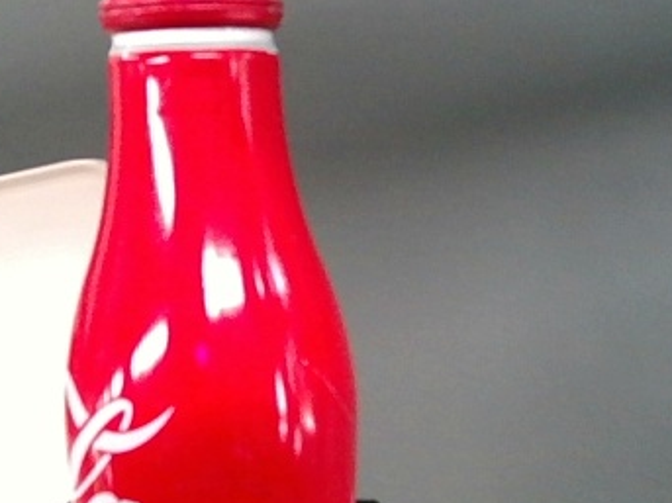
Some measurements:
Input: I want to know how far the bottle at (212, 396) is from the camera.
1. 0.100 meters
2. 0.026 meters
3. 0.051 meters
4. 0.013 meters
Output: 1. 0.100 meters
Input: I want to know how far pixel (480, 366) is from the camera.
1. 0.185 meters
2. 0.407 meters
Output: 2. 0.407 meters
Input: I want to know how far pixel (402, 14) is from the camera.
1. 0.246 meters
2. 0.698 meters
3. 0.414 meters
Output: 3. 0.414 meters
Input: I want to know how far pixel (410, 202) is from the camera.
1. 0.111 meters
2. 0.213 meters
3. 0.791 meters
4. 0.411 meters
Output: 4. 0.411 meters
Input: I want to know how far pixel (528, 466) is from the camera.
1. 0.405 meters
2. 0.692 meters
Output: 1. 0.405 meters
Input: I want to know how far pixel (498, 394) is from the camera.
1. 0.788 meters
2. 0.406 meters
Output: 2. 0.406 meters
